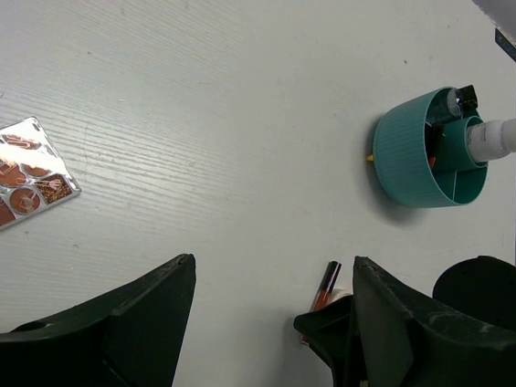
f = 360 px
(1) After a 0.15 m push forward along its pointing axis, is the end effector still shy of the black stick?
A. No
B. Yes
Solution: B
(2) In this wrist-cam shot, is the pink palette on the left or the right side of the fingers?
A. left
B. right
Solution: A
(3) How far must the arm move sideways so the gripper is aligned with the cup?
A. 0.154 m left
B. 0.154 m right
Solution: B
